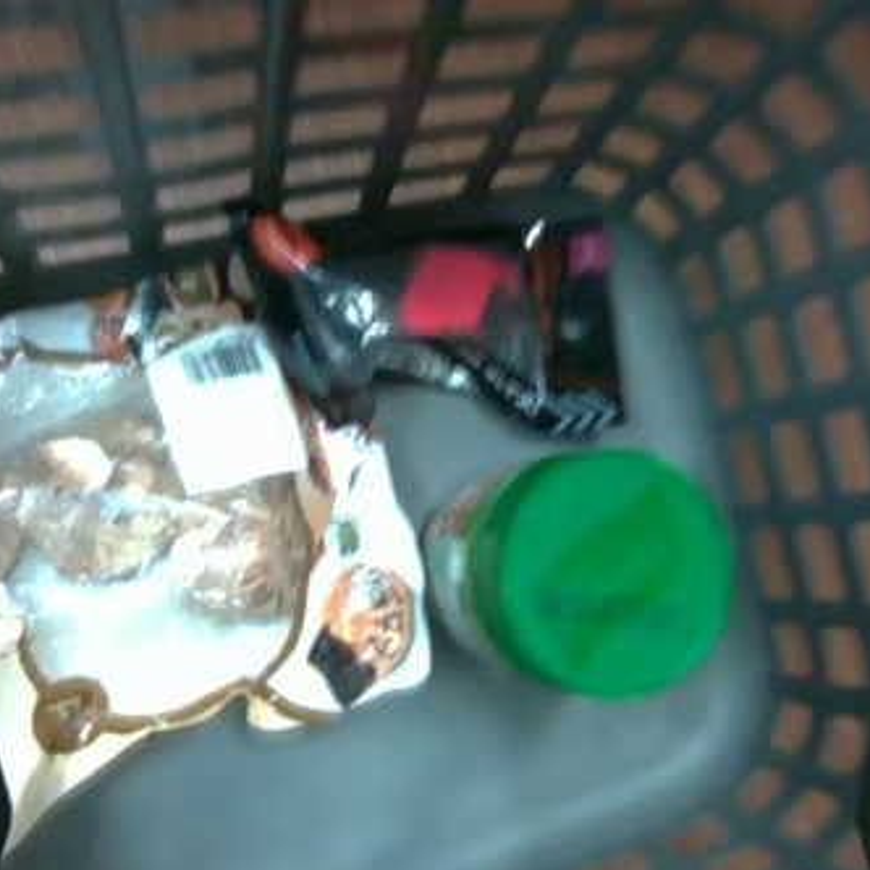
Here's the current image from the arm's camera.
Operator: How far is it, along the gripper's heading, from the fingertips to the green-lidded jar at (x=577, y=551)?
Robot: 4.5 inches.
Operator: What side-to-side motion aligns the claw with the green-lidded jar at (x=577, y=551)?
Robot: 1.4 inches right.
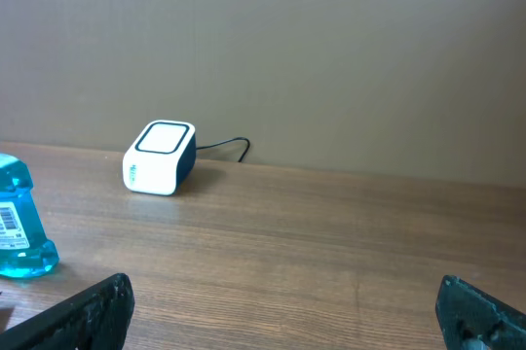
Operator: How far is it, along the gripper's heading, from the fingertips to the blue mouthwash bottle at (x=17, y=252)?
Robot: 7.2 inches.
Operator: What side-to-side motion aligns the claw with the blue mouthwash bottle at (x=17, y=252)?
Robot: 10.9 inches left.
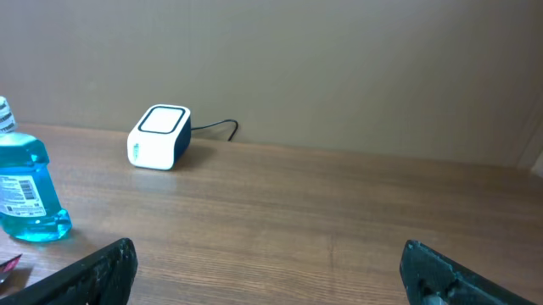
Operator: How far is it, along the gripper's heading, from the fingertips to the white barcode scanner at (x=159, y=136)?
Robot: 15.2 inches.
Operator: What side-to-side motion aligns the claw with the blue mouthwash bottle at (x=35, y=219)?
Robot: 10.8 inches left.
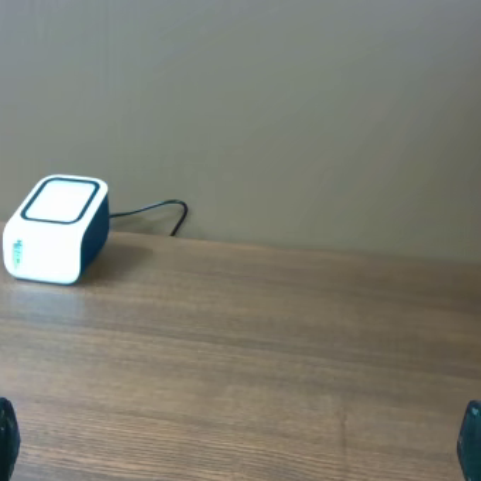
Operator: How far is it, along the gripper's heading, from the fingertips to the white barcode scanner at (x=55, y=228)?
Robot: 15.3 inches.
Operator: What side-to-side motion aligns the claw with the white barcode scanner at (x=55, y=228)?
Robot: 7.9 inches left.
